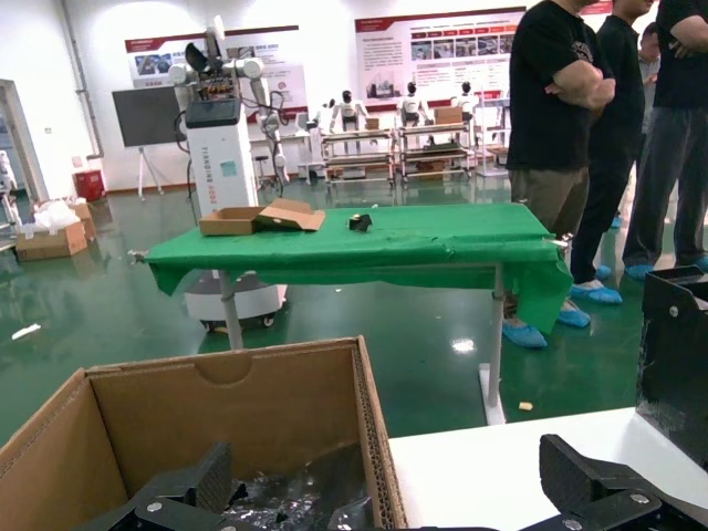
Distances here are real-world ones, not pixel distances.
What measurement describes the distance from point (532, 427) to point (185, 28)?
681.3 centimetres

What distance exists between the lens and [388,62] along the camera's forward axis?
19.935 feet

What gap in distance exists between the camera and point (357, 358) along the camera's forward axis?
1.168ft

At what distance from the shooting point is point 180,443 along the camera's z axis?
0.387 metres

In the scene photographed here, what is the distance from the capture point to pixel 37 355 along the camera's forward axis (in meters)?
2.267

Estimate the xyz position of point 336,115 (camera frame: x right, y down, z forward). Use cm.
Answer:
(-21.4, -210.9, 618.0)

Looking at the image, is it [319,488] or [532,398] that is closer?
[319,488]

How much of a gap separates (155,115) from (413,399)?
18.764 ft

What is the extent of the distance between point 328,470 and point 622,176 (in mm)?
2219

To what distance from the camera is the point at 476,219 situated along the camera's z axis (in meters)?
1.380

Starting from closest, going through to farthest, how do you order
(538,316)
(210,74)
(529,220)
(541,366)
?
1. (538,316)
2. (529,220)
3. (541,366)
4. (210,74)

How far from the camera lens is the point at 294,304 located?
2.615 meters

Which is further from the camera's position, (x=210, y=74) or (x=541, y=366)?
(x=210, y=74)

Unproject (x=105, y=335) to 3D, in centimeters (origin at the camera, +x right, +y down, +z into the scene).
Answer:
(-138.6, 40.7, 242.3)

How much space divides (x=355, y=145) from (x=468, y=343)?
482.2 centimetres

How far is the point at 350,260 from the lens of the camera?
3.956ft

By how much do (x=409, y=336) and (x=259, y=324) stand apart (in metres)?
0.826

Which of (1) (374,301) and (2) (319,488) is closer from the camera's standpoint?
(2) (319,488)

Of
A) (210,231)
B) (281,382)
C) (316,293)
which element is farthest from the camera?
(316,293)

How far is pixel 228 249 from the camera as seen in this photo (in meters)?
1.328

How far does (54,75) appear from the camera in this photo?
17.893 ft

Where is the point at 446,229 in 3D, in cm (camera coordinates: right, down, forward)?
(28.2, -10.1, 129.5)

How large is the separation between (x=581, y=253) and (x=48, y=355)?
2.846 meters
